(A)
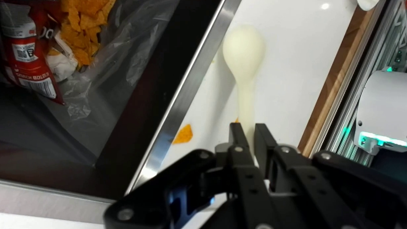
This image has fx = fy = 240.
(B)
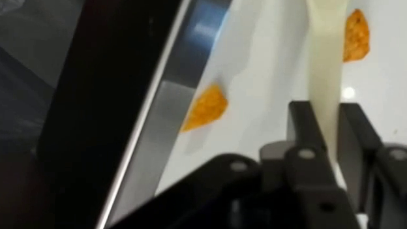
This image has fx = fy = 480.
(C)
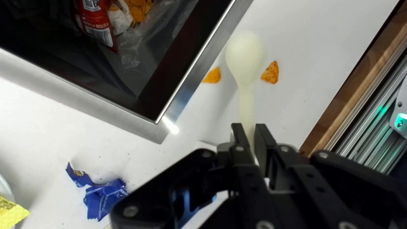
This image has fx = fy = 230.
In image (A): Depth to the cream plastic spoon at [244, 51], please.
195mm.
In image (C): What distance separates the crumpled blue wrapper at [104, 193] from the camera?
216mm.
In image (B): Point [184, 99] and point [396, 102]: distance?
137mm.
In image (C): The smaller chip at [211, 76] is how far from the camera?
231mm.
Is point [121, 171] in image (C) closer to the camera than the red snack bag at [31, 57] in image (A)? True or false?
True.
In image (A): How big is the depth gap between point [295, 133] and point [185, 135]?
120mm.
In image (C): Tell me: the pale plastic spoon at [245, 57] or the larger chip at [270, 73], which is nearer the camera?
The pale plastic spoon.
